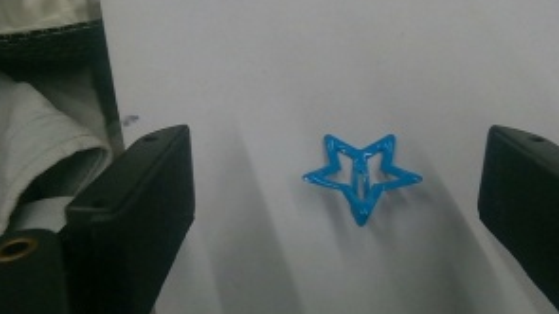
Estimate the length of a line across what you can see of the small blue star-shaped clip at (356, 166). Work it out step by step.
Real size ~ 2.4 cm
Edge pixels: (330, 134), (380, 196)
Size in the image = sqrt((380 - 330)**2 + (196 - 134)**2) = 80 px
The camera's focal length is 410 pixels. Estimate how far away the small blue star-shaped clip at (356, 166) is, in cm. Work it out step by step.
Distance = focal length * real size / size in the image = 410 * 2.4 / 80 = 12.3 cm
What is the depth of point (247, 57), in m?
0.141
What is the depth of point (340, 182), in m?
0.117
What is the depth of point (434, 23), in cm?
14.0
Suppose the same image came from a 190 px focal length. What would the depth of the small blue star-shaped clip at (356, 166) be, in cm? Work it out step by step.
Distance = focal length * real size / size in the image = 190 * 2.4 / 80 = 5.7 cm
